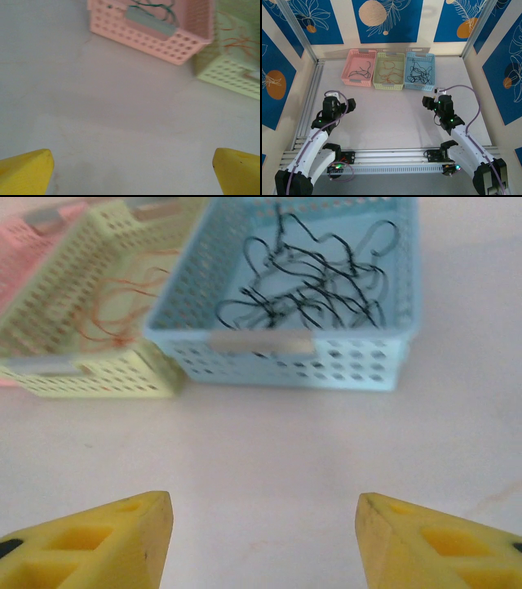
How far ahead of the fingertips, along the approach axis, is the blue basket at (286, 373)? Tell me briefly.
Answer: 17.9 cm.
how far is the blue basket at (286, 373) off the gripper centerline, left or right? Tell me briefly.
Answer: It comes to 1.9 cm to the right.
